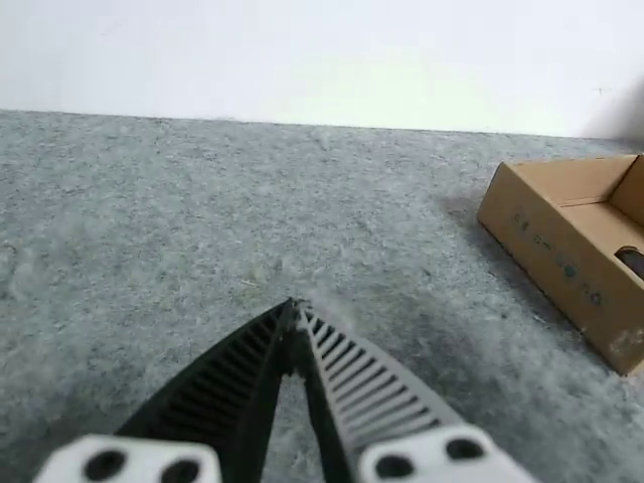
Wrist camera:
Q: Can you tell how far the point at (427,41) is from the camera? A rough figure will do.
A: 17 in or so.
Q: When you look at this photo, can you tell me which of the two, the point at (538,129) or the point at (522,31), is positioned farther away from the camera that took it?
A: The point at (538,129) is the more distant one.
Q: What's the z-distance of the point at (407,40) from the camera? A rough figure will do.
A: Depth: 16 in.
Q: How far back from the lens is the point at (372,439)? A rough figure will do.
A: Somewhere near 3 in.
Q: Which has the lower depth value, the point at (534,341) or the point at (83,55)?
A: The point at (534,341) is closest.
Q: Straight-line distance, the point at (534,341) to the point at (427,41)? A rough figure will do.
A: Best guess: 11 in.
